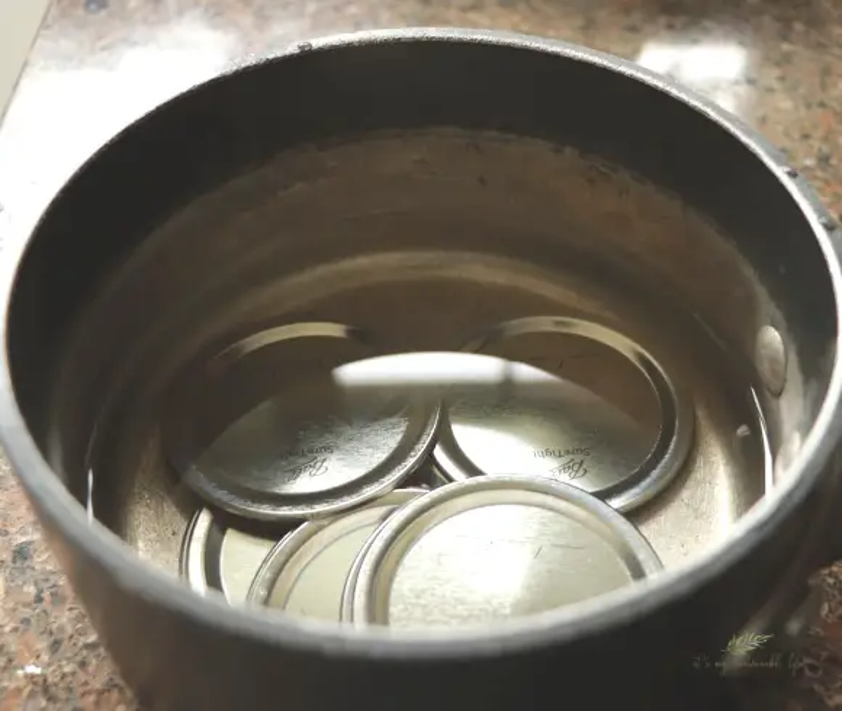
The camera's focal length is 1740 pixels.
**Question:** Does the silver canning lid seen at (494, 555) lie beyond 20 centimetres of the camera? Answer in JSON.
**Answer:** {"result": true}

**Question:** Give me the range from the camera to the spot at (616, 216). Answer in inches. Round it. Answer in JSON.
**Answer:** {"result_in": 16}

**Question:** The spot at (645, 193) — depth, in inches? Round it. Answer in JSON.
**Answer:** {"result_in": 16}

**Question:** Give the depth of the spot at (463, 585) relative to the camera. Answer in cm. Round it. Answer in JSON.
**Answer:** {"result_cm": 36}

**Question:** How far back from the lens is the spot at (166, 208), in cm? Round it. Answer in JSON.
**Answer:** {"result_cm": 40}

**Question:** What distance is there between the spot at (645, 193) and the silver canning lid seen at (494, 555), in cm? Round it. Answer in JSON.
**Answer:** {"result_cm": 9}

